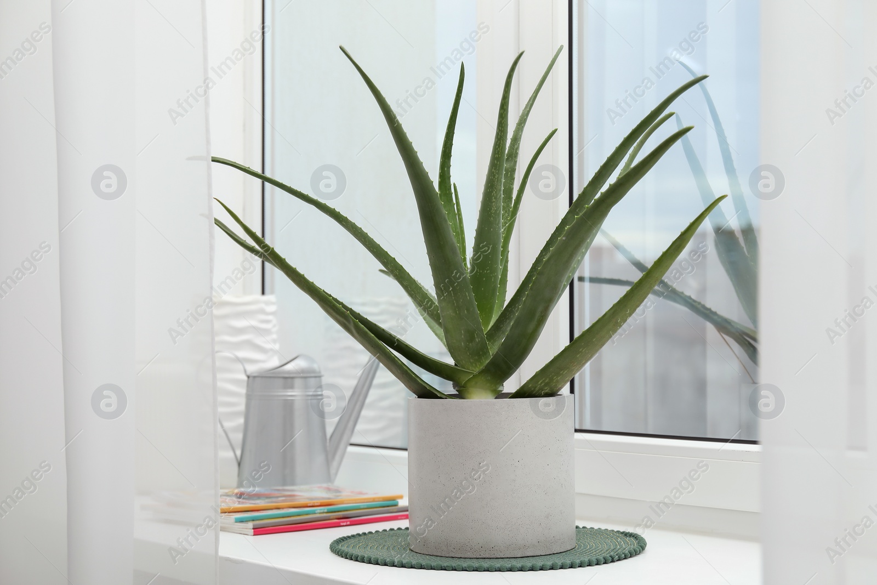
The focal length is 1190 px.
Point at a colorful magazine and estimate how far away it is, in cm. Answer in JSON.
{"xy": [296, 497], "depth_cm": 162.6}
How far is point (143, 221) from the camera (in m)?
1.38
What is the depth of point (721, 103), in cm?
150.2
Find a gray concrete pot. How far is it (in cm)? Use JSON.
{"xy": [490, 477], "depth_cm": 124.0}
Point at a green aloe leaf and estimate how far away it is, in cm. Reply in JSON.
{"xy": [438, 249], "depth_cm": 123.1}
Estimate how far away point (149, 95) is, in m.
1.39
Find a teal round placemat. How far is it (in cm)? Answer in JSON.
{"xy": [571, 558], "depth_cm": 124.2}
